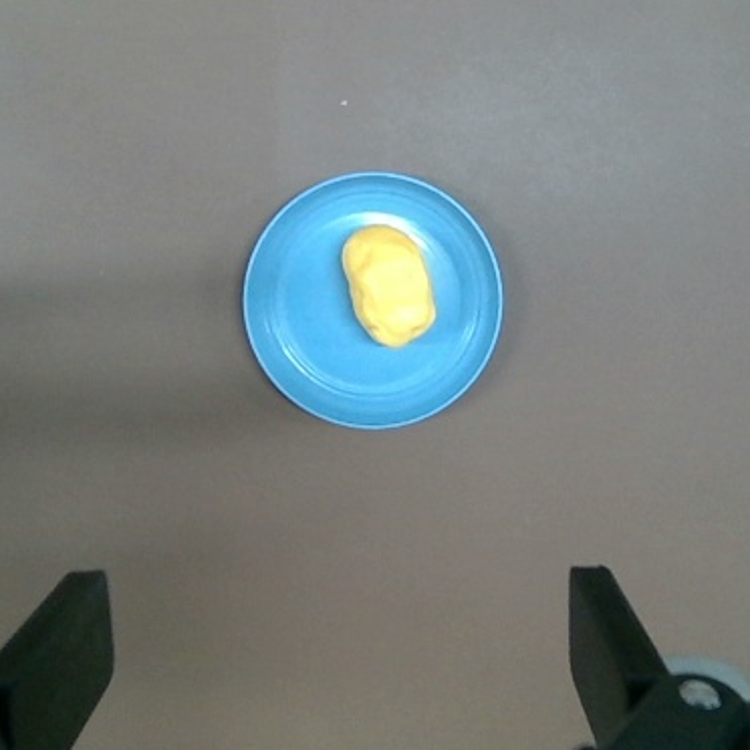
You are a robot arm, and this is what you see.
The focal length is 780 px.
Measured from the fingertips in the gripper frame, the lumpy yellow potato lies 0.9 cm right, 3.6 cm up and 40.8 cm forward.
